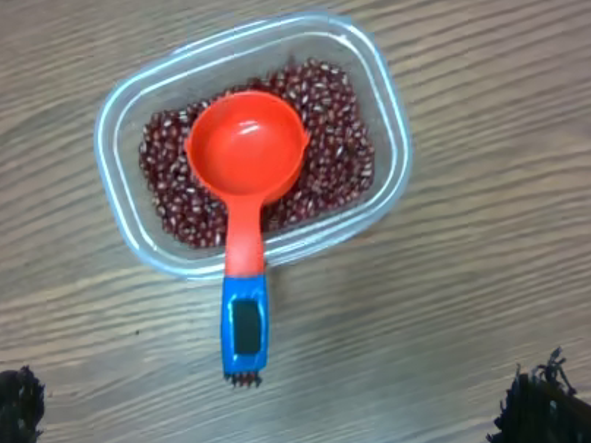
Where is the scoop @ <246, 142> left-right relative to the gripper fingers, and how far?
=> left 1.9 cm
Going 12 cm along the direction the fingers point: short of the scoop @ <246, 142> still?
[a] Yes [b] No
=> a
